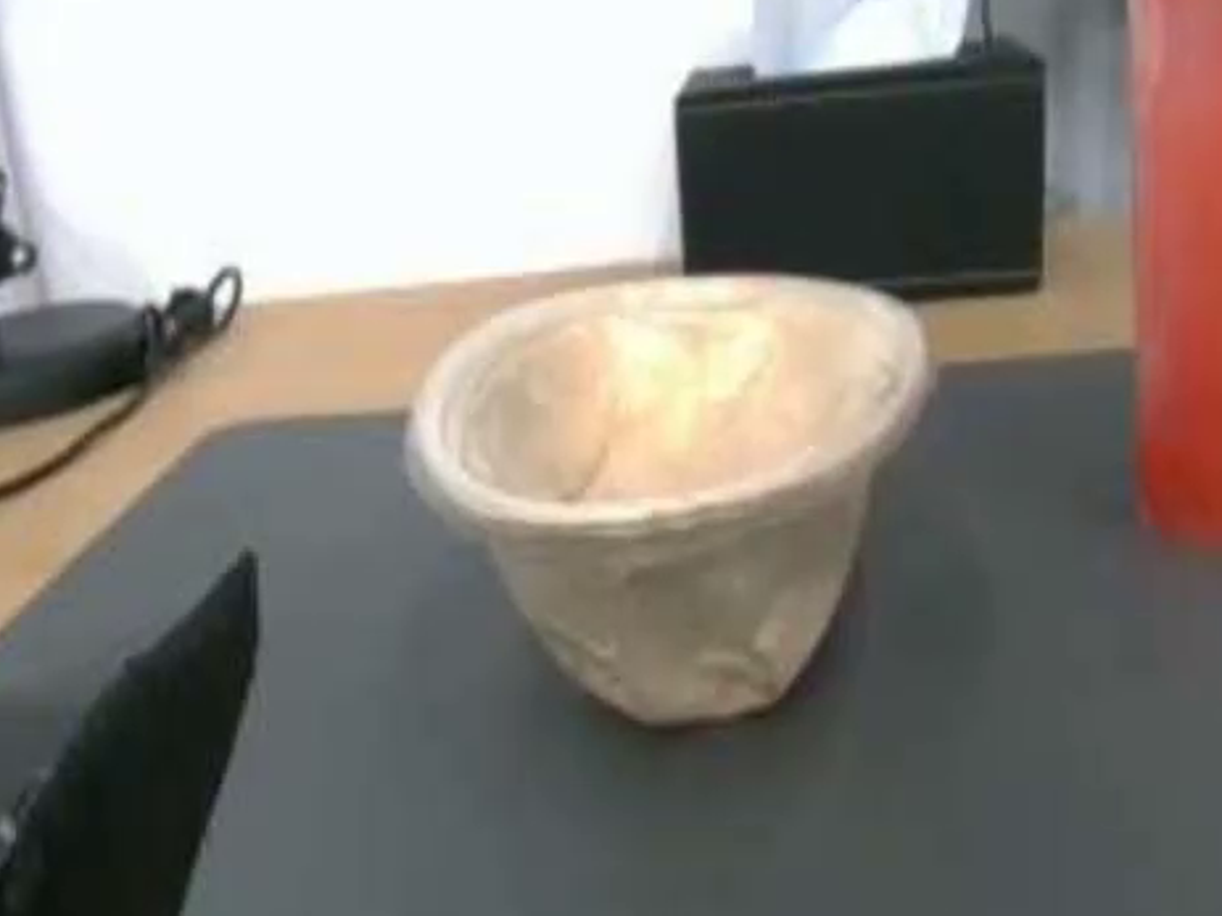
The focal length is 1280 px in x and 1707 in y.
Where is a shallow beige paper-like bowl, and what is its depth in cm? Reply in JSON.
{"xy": [663, 447], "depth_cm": 45.0}
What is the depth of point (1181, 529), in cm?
42.8
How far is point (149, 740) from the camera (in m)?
0.11
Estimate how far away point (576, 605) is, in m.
0.33
